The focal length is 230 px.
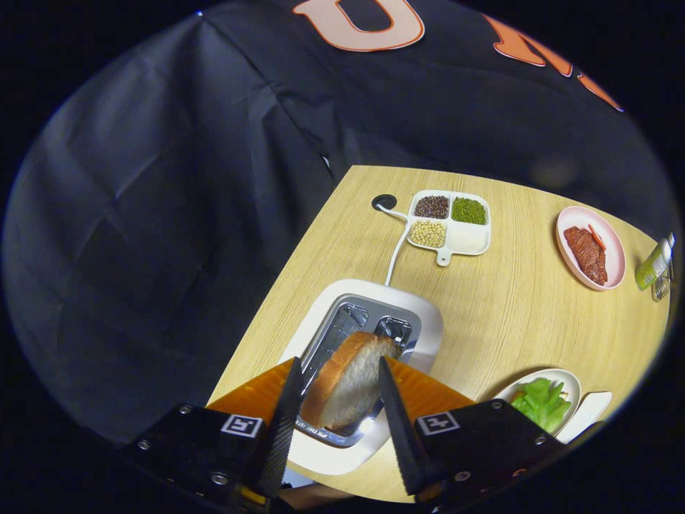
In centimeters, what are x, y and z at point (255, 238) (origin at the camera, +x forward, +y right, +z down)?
(83.6, -32.5, -8.4)

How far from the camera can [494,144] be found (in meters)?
0.43

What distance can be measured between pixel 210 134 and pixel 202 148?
58mm

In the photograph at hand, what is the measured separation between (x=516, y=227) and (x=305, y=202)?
731 mm

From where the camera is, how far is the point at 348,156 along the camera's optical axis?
80.4 cm

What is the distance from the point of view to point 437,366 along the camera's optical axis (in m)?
0.28

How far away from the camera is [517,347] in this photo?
0.822 ft

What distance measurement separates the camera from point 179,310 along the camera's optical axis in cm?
64.1

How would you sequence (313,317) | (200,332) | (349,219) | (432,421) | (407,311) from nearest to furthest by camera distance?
(432,421)
(407,311)
(313,317)
(349,219)
(200,332)

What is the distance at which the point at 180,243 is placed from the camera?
2.008ft

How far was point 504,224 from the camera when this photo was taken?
0.37 m

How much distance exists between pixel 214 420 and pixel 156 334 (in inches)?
31.85

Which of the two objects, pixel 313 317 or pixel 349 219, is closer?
pixel 313 317

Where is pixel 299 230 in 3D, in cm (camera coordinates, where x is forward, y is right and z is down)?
(92.3, -17.3, -12.4)

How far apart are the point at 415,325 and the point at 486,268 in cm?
24.9

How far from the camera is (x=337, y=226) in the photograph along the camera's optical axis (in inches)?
20.12

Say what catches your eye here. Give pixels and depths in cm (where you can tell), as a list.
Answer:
- green bottle [653,264]
- white plate [566,378]
- white toaster [427,320]: 17.3 cm
- pink plate [615,258]

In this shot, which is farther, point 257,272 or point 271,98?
point 257,272
